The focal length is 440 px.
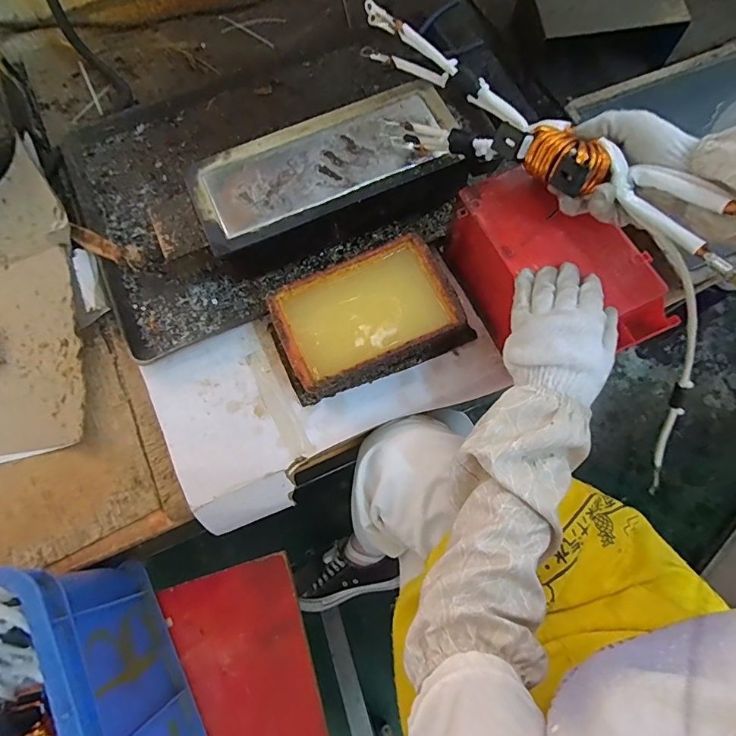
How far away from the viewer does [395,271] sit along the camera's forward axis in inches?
20.79

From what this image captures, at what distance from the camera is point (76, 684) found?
0.367m

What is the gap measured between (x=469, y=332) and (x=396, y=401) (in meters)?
0.125

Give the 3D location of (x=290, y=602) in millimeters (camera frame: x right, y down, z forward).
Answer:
(-96, 290, 548)

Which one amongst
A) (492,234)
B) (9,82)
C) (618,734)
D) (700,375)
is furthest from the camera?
(700,375)

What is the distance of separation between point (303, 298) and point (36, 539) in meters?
0.426

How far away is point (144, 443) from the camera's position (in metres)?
0.555

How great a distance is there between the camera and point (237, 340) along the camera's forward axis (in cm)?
56.5

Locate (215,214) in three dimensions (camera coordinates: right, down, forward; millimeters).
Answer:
(-182, -183, 526)

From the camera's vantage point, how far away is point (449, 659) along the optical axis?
0.295 metres

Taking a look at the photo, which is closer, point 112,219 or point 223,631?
point 223,631

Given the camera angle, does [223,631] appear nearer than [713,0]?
Yes

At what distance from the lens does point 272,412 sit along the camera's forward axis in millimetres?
537

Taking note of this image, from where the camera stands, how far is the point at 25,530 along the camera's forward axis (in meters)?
0.529

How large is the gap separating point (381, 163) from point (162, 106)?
39.5cm

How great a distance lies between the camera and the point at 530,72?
2.290 feet

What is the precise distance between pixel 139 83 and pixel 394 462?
72.9 centimetres

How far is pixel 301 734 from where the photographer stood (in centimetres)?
51.0

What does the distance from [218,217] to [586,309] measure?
0.415 metres

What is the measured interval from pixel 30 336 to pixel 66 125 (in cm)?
34.8

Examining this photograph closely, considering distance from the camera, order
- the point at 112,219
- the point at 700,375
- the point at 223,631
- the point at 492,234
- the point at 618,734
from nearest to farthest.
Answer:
the point at 618,734
the point at 492,234
the point at 223,631
the point at 112,219
the point at 700,375

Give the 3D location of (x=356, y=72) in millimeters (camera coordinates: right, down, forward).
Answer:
(-18, -456, 682)

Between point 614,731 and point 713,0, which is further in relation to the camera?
point 713,0
